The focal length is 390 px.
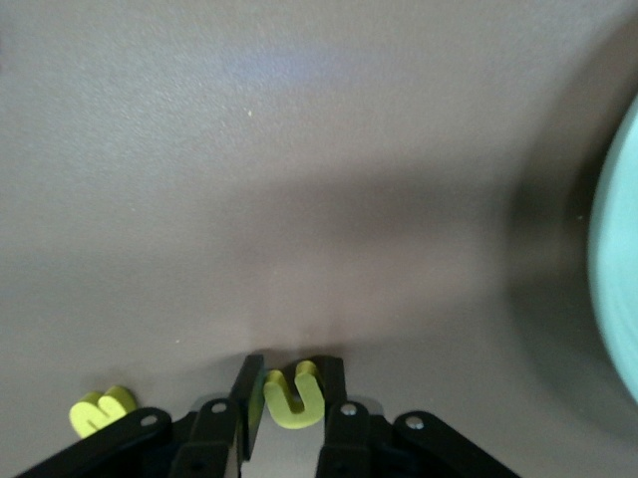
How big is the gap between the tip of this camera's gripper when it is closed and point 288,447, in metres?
0.034

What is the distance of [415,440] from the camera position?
102mm

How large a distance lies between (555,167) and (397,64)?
6.8 centimetres

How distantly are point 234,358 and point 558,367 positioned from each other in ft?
0.439

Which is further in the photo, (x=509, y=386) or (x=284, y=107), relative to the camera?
(x=509, y=386)

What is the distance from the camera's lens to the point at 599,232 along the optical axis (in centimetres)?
11.7

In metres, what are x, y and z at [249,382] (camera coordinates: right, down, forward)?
(-0.026, 0.051, 0.137)

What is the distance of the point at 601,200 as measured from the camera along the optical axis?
11.6 centimetres

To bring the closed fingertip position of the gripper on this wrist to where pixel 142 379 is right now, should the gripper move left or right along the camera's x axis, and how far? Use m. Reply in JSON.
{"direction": "left", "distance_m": 0.067}

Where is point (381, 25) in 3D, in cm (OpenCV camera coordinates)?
(2.0, -7.4, 13.1)

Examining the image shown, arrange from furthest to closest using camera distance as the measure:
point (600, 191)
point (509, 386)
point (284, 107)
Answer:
point (509, 386), point (284, 107), point (600, 191)

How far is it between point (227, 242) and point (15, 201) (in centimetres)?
8.5

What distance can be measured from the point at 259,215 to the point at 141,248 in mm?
50

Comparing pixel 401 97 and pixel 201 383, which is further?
pixel 201 383

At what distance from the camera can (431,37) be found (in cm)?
13.2

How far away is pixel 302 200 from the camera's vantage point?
0.146 metres

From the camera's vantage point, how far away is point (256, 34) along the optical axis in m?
0.133

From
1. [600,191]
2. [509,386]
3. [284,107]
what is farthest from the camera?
[509,386]

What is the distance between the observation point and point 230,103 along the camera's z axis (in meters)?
0.139

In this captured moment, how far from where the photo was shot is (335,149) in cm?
14.1

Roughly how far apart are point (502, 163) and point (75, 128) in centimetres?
15.8

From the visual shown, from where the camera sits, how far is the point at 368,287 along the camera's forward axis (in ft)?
0.502

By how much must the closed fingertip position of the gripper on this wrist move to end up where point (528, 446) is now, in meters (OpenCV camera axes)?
(0.101, 0.030, 0.003)

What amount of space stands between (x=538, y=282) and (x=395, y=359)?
0.210ft

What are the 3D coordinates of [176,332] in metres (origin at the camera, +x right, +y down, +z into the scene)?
(-0.060, 0.038, 0.160)

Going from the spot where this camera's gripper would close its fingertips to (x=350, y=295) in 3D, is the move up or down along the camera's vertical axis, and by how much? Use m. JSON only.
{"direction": "up", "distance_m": 0.038}

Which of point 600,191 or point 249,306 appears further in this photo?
point 249,306
